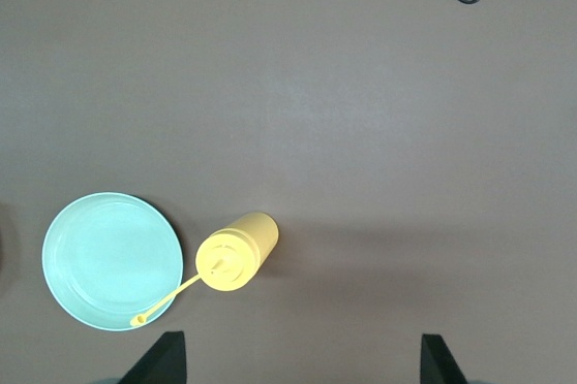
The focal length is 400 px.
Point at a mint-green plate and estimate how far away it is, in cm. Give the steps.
Pixel: (111, 254)
Opposite edges: (61, 305), (157, 211)
Apparent span = sqrt((157 - 61)^2 + (305 - 211)^2) = 134 px
Physical span ≈ 19.4 cm
Distance from the camera = focal length * physical span / apparent span = 400 * 19.4 / 134 = 57.9 cm
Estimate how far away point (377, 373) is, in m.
0.591
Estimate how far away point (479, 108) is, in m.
0.553
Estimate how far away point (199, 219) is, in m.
0.573
